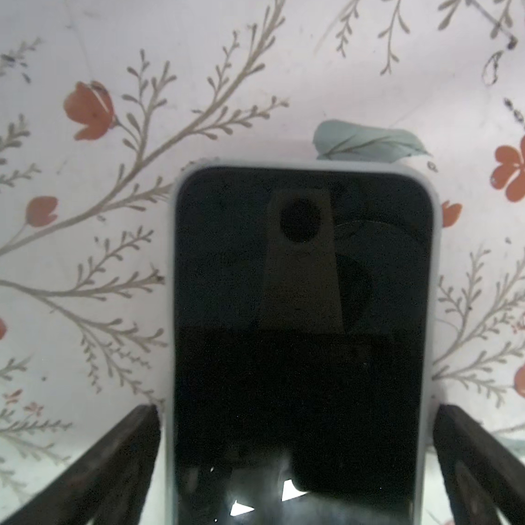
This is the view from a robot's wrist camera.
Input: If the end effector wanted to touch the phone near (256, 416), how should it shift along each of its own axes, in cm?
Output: 1.2 cm left; 1.1 cm up; 0.6 cm back
